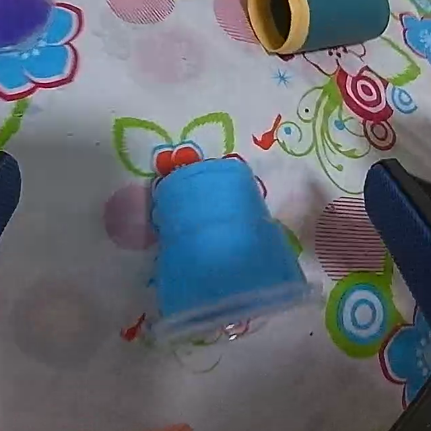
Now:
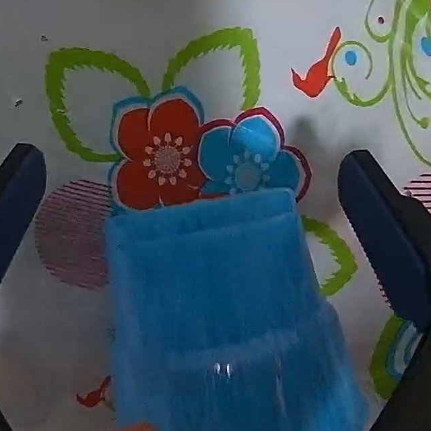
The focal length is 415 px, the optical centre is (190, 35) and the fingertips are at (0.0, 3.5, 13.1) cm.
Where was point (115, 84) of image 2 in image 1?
[153, 137]
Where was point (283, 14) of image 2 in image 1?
[247, 106]
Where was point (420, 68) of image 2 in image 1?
[334, 137]
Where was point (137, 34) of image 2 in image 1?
[164, 112]
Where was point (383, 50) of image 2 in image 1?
[309, 126]
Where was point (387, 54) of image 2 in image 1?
[311, 129]
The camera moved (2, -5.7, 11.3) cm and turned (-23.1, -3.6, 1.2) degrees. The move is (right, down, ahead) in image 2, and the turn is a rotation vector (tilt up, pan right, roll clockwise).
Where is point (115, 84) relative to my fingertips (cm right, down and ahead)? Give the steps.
In image 1: (153, 137)
Lens distortion: small
Without the rotation = (153, 137) rotated by (23.1, 3.6, -1.2) degrees = (180, -33)
Shift in y = -33 − 84 = -117 px
Pixels from centre = -33 − 35 = -68 px
Depth = (focal length × move down − pixels from centre × move ahead) / shift = (415 × (-5.7) − (-68) × 11.3) / (-117) = (-2365.5 − (-768.4)) / (-117) = -1597.1 / (-117) = 13.7 cm
Right of the camera = (x − centre x) × depth / focal length = (115 − 190) × 13.7 / 415 = -2.5 cm
Down from the camera = (y − centre y) × depth / focal length = (84 − 35) × 13.7 / 415 = 1.6 cm
From the fingertips = (right, down, depth) − fingertips = (-2.5, 1.6, 13.7) − (0.0, 3.5, 13.1) = (-2.5, -1.9, 0.6) cm
If I closed now, would that point be between the fingertips? maybe
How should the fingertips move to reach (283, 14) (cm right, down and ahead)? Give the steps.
In image 1: (247, 106)
Lens distortion: small
Without the rotation = (247, 106) rotated by (23.1, 3.6, -1.2) degrees = (275, -66)
Shift in y = -66 − 14 = -80 px
Pixels from centre = -66 − 35 = -101 px
Depth = (focal length × move down − pixels from centre × move ahead) / shift = (415 × (-5.7) − (-101) × 11.3) / (-80) = (-2365.5 − (-1141.3)) / (-80) = -1224.2 / (-80) = 15.3 cm
Right of the camera = (x − centre x) × depth / focal length = (283 − 190) × 15.3 / 415 = 3.4 cm
Down from the camera = (y − centre y) × depth / focal length = (14 − 35) × 15.3 / 415 = -0.8 cm
From the fingertips = (right, down, depth) − fingertips = (3.4, -0.8, 15.3) − (0.0, 3.5, 13.1) = (3.4, -4.3, 2.2) cm
If I closed now, would that point be between the fingertips? no
